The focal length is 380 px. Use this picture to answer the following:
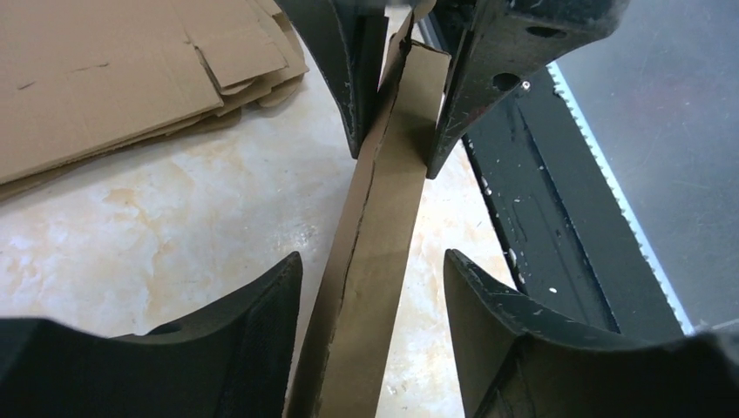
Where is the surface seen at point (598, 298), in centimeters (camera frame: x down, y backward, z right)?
(7.1, -29.7, 17.7)

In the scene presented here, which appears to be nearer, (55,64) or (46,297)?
(46,297)

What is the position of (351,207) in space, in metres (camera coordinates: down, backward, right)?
(-0.001, -0.159, -0.010)

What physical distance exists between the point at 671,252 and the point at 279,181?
33.8cm

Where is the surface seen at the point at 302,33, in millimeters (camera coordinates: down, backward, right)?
(-52, -111, -22)

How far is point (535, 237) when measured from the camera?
0.312 meters

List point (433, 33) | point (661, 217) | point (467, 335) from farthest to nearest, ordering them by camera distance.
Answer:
point (433, 33) > point (661, 217) > point (467, 335)

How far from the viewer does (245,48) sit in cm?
30.1

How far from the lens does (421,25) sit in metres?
0.387

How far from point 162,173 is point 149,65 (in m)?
0.081

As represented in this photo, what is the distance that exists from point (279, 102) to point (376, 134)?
183 mm

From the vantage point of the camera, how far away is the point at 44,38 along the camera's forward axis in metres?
0.286

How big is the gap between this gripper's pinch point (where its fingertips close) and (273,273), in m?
0.044

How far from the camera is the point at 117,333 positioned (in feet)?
0.785

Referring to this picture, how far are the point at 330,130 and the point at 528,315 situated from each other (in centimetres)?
26.5

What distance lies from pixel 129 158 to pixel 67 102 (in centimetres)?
5.1

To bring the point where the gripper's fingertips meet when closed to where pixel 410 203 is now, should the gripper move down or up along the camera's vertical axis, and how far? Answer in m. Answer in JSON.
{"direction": "up", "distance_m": 0.022}

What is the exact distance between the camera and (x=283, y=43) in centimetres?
32.3

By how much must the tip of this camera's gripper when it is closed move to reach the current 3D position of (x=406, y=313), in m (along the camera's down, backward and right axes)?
(0.056, -0.124, 0.022)

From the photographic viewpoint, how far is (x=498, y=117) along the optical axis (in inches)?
13.92

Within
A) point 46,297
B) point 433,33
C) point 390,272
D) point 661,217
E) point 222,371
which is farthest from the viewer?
point 433,33

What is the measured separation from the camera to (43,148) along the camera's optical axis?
0.809ft

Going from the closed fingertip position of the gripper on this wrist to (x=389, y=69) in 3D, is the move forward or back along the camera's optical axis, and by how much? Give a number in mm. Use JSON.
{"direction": "forward", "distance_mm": 30}

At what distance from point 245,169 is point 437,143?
197mm

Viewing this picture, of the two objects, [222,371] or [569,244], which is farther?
[569,244]

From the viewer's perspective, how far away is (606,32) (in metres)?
0.070

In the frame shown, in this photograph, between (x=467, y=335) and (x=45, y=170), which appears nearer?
(x=467, y=335)
